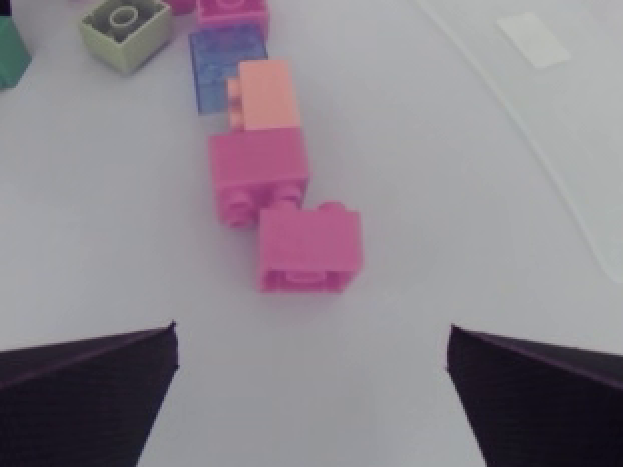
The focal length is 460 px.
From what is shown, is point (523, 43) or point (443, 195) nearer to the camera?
point (443, 195)

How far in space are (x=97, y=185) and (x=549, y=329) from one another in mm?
193

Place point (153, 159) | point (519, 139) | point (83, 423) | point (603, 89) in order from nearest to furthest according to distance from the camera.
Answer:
point (83, 423)
point (153, 159)
point (519, 139)
point (603, 89)

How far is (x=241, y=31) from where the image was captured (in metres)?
0.18

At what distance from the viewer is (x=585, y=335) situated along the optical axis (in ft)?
0.56

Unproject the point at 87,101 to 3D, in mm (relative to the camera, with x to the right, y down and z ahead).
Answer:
(-100, -58, 179)

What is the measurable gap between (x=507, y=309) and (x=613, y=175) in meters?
0.11

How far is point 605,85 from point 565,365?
0.25m

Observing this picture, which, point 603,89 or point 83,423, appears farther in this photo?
point 603,89

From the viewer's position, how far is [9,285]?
14.7cm

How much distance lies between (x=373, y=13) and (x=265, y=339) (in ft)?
0.57

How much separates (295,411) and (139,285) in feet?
0.23

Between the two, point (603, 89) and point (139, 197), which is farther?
point (603, 89)

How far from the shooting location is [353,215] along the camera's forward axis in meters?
0.14

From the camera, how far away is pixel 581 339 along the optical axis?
16.9 cm

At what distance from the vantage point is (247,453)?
0.459 ft

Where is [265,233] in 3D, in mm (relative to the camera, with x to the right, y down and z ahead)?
(-14, 0, 136)

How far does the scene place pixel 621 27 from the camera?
262mm

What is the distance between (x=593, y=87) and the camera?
0.23 meters

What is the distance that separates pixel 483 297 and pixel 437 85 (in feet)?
0.34

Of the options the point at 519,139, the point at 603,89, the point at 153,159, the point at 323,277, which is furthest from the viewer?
the point at 603,89

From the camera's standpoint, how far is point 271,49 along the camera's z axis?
7.89 inches

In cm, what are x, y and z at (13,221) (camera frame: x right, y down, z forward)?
(-12.0, -0.4, 15.6)
